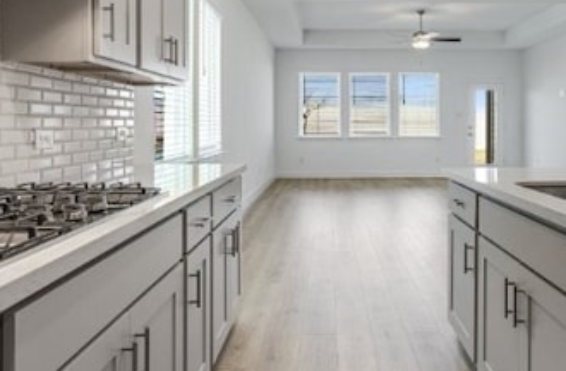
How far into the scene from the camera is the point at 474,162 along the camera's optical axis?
1113 centimetres

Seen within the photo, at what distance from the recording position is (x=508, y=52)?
10806 millimetres

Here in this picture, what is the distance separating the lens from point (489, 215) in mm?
2094

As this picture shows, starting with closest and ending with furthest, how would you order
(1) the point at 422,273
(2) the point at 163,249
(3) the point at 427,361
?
(2) the point at 163,249
(3) the point at 427,361
(1) the point at 422,273

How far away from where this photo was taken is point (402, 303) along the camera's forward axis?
352 cm

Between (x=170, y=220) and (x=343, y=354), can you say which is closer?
(x=170, y=220)

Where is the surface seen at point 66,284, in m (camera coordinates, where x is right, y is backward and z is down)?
(-0.40, -1.13, 0.18)

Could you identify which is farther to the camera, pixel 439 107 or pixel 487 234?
pixel 439 107

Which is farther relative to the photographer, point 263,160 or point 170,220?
point 263,160

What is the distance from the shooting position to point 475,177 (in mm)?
2322

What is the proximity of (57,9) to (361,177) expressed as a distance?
9620mm

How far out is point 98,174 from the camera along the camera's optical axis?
2.68 metres

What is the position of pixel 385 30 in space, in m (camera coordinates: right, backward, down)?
(1.91, -9.99, -2.91)

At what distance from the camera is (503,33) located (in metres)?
10.3

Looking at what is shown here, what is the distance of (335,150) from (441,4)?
444cm

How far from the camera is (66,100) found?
2.37 metres

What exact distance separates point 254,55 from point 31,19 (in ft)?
21.3

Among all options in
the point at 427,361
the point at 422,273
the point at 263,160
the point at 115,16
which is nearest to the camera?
the point at 115,16

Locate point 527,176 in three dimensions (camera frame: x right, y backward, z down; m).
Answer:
(1.06, -2.30, -0.04)

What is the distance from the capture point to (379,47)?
10.5 m

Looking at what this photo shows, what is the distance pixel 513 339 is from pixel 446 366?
826 millimetres

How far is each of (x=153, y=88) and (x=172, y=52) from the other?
804 millimetres

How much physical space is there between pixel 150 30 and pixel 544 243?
181 cm
